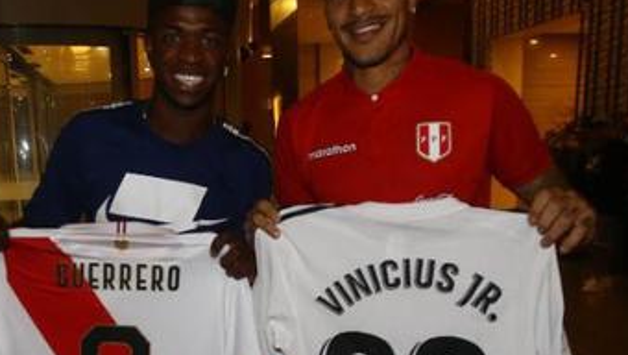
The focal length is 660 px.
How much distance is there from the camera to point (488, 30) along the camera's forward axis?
43.5 feet

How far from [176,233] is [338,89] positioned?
0.61m

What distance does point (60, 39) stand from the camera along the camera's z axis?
5222mm

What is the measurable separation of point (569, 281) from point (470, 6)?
304 inches

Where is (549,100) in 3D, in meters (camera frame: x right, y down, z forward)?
(4.47, -1.43, 13.11)

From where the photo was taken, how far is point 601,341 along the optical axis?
536cm

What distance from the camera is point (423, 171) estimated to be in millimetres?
1781

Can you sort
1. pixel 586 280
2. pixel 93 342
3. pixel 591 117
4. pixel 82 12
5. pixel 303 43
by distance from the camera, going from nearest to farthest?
pixel 93 342, pixel 82 12, pixel 586 280, pixel 591 117, pixel 303 43

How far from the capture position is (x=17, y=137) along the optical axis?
5.42 meters

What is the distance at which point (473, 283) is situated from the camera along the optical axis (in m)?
1.63

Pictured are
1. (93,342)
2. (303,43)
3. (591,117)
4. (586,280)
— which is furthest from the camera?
(303,43)

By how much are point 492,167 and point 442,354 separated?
1.86 feet

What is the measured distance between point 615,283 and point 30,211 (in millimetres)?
6977

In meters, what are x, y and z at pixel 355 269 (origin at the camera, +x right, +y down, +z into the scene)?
(0.10, 0.23, 1.66)

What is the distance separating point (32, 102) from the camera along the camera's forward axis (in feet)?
18.3

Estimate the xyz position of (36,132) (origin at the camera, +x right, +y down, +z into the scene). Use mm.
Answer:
(-2416, -392, 5619)

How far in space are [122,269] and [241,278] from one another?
337 millimetres

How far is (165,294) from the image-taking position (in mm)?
1750

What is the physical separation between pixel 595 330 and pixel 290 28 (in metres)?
12.4

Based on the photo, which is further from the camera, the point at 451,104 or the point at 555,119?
the point at 555,119

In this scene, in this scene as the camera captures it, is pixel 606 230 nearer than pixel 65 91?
No

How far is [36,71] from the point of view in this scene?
5.45 meters

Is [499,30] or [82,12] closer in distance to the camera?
[82,12]
